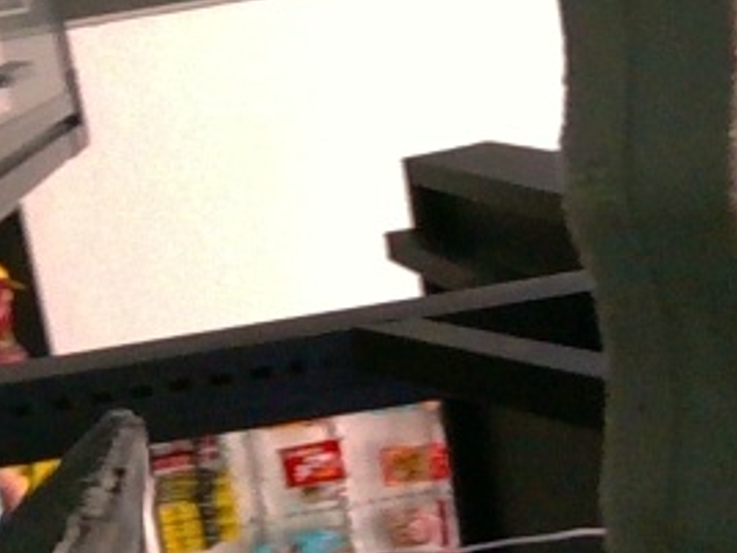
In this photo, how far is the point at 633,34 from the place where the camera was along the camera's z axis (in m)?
0.069

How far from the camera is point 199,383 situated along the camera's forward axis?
0.679 metres

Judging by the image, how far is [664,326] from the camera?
0.071 m

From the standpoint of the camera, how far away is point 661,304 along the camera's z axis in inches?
2.79

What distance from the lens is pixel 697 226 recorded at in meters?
0.068

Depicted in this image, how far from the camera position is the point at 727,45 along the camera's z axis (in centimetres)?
6.6

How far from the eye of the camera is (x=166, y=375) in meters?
0.675

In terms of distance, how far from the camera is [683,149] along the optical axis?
6.8cm

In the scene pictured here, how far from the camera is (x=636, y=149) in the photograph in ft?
0.229
